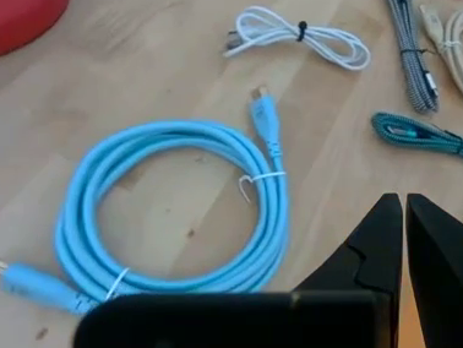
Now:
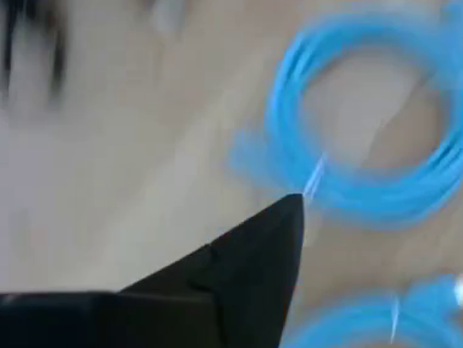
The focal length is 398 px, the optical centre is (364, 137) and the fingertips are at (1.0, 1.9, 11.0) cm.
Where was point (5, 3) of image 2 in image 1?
out of view
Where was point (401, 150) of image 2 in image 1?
[213, 248]
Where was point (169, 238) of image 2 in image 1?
out of view
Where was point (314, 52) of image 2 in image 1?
[113, 160]
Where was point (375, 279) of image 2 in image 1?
out of view
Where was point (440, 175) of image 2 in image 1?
[251, 267]
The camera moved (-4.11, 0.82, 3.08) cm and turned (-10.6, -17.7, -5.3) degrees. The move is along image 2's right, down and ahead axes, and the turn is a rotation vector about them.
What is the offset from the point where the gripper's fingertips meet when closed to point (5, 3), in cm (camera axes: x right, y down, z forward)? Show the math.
In image 1: out of view, so can't triangulate
Depth ≈ 20.9 cm
Right of the camera ≈ -19.1 cm
Down from the camera ≈ -7.2 cm
Offset = (right, down, depth) - fingertips = (-19.1, -7.2, 20.9) - (1.0, 1.9, 11.0) = (-20.1, -9.1, 9.9) cm
Would the fingertips close on that exact spot? no
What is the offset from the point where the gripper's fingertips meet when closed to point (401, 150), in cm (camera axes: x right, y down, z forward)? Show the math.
In image 1: (213, 248)
Lens distortion: small
With the camera's turn undone = (213, 248) rotated by (10.6, 17.7, 5.3) degrees = (340, 159)
Disparity in x = 340 - 401 = -61 px
Pixels from centre = 340 - 364 = -24 px
Depth = (focal length · move right - pixels from centre · move ahead) / disparity = (398 · (-4.11) - (-24) · 3.08) / (-61) = (-1635.78 - (-73.92)) / (-61) = -1561.86 / (-61) = 25.6 cm
Right of the camera = (x - centre x) · depth / focal length = (401 - 364) · 25.6 / 398 = 2.4 cm
Down from the camera = (y - centre y) · depth / focal length = (150 - 137) · 25.6 / 398 = 0.8 cm
Offset = (right, down, depth) - fingertips = (2.4, 0.8, 25.6) - (1.0, 1.9, 11.0) = (1.4, -1.1, 14.6) cm
Would the fingertips close on that exact spot? no
